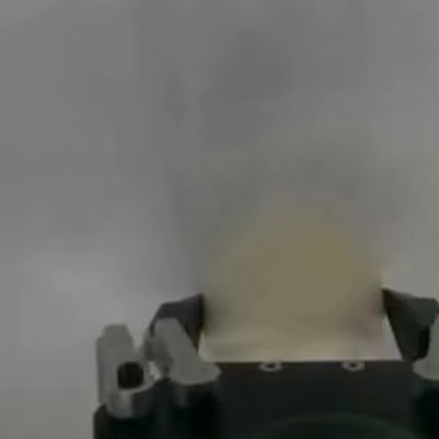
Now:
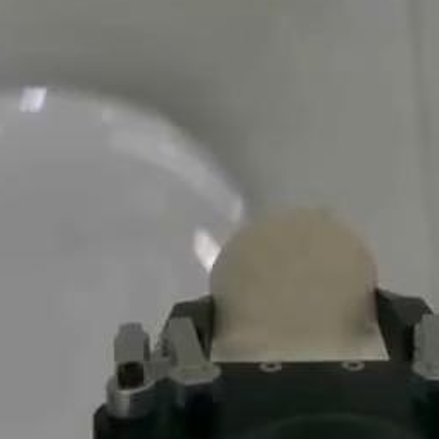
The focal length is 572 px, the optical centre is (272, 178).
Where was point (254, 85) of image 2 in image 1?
out of view
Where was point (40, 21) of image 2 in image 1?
out of view
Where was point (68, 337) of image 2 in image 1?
[242, 130]
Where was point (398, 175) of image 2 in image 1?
out of view
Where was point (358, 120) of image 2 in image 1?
out of view
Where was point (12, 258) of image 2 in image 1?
out of view
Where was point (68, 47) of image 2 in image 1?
out of view
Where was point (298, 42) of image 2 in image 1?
out of view
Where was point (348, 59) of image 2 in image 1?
out of view
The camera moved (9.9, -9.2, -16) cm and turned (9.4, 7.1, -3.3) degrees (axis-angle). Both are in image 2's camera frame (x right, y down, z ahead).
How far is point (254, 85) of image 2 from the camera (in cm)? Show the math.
Same point in image 1: out of view, so can't triangulate
Estimated depth ~ 45.9 cm
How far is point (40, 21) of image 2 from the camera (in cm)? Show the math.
Same point in image 1: out of view, so can't triangulate
Estimated depth ~ 39.3 cm
